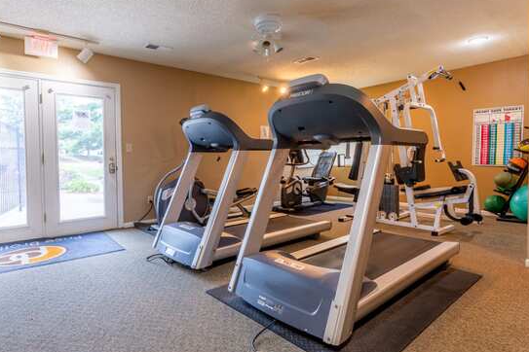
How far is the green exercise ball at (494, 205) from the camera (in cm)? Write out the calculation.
Edges: (483, 203), (506, 203)
Physical span ≈ 35.5 cm
Apparent span = 506 - 483 = 23 px
Focal length ≈ 310 px
Depth = focal length * physical span / apparent span = 310 * 35.5 / 23 = 478.5 cm
